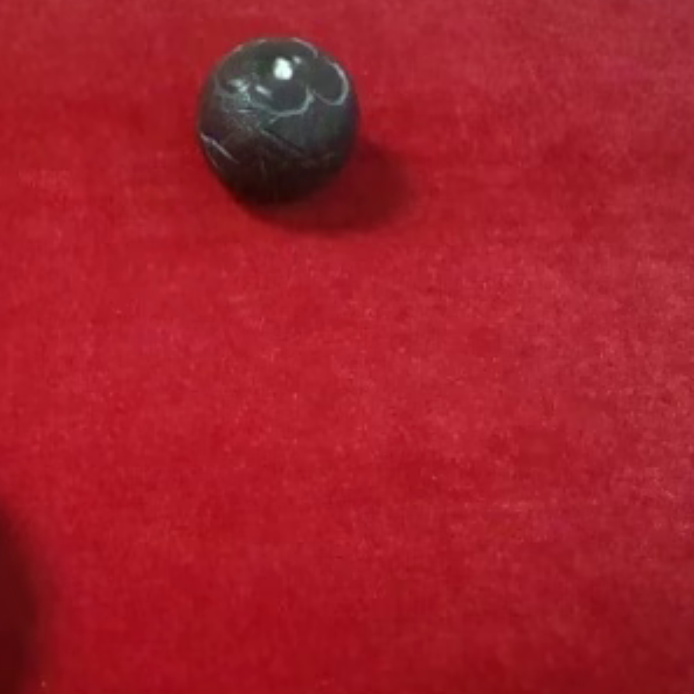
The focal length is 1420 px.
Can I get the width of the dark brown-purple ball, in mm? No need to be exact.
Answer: Just about 56 millimetres.
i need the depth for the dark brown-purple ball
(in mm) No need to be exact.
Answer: That's 495 millimetres.
